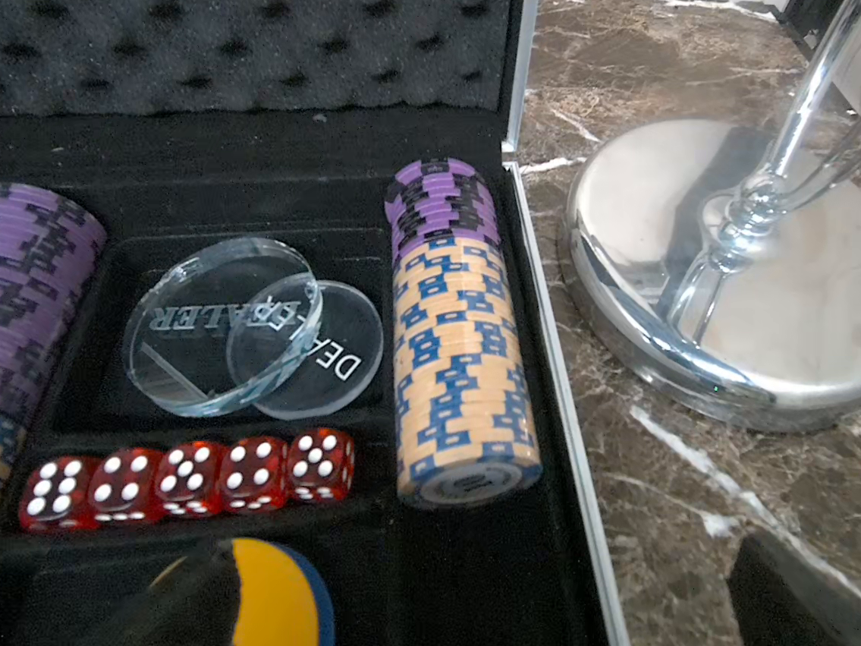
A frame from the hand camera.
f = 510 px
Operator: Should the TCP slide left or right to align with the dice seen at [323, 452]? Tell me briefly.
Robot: Left for the dice seen at [323, 452].
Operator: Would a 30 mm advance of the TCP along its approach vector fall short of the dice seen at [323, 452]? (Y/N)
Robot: Y
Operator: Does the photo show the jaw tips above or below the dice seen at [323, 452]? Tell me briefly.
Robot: In the photo, the jaw tips are below the dice seen at [323, 452].
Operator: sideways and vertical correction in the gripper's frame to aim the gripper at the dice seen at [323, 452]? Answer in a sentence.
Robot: Move 47 mm left and 21 mm down.
